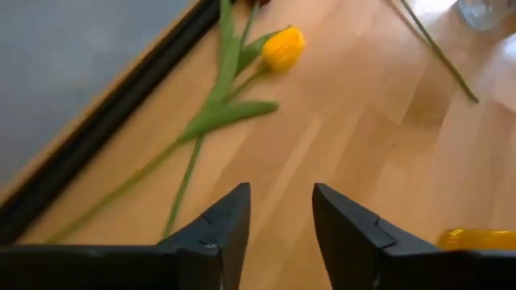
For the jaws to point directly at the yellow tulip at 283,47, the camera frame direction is up.
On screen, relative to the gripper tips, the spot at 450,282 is lower.
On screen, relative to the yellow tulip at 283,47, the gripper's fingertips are lower.
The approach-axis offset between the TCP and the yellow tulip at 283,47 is 18 cm.
